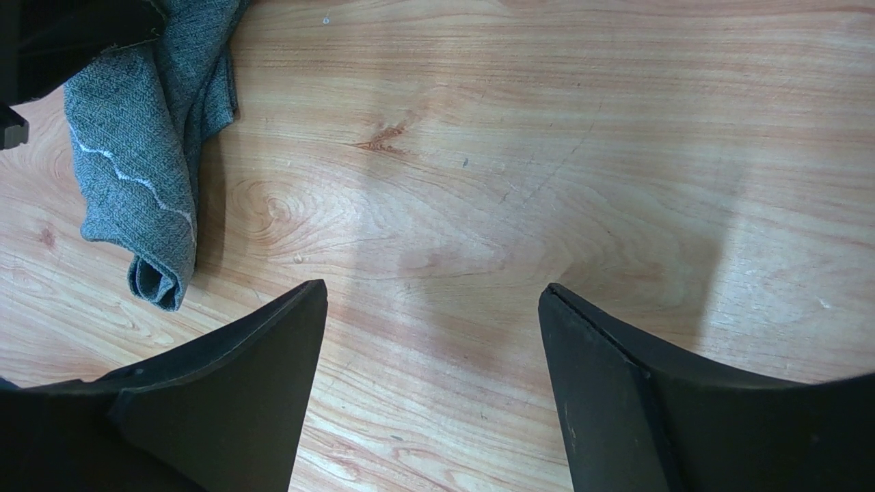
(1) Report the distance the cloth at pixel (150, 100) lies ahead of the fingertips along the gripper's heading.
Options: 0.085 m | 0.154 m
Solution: 0.085 m
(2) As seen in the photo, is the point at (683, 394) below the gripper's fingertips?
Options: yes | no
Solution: yes
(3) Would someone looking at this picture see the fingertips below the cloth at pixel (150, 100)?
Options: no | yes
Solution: yes
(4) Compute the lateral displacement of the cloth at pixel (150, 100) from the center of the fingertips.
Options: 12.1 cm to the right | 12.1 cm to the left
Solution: 12.1 cm to the left
